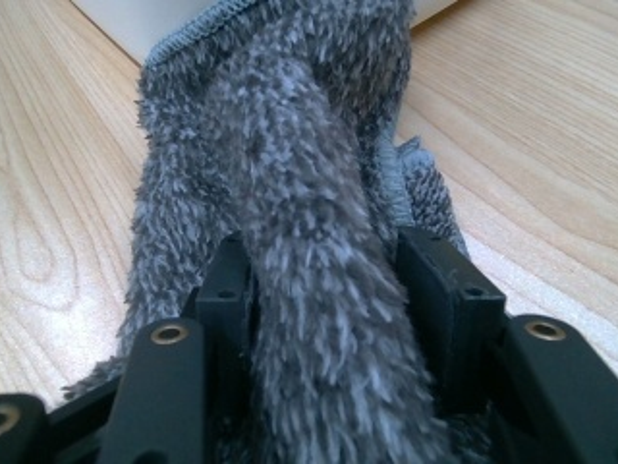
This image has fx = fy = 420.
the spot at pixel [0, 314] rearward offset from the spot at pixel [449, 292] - 1.8 inches
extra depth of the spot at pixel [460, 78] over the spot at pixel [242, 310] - 3.6 inches
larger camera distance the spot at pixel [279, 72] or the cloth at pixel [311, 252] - the spot at pixel [279, 72]
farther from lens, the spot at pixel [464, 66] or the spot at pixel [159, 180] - the spot at pixel [464, 66]
